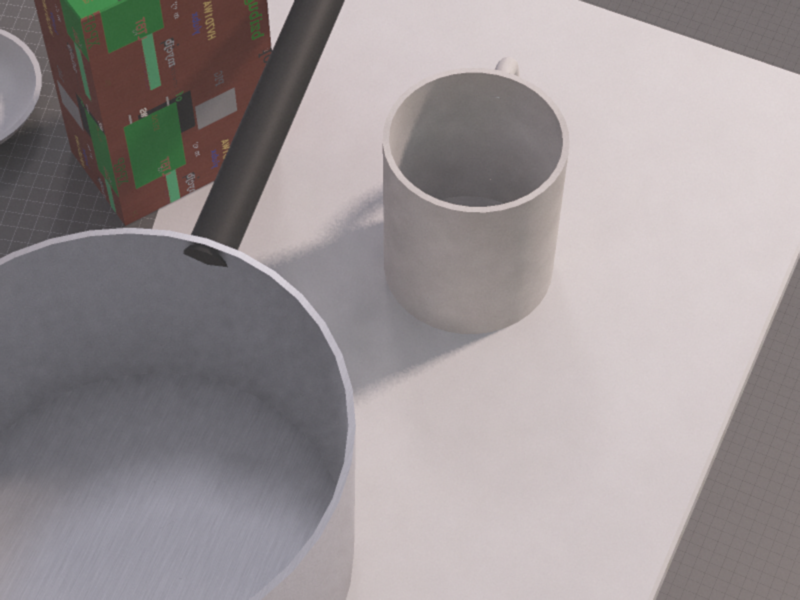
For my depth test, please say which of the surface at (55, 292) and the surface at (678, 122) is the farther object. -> The surface at (678, 122)
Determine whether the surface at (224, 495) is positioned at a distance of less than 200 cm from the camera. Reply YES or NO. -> YES
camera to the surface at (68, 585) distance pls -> About 77.5 cm
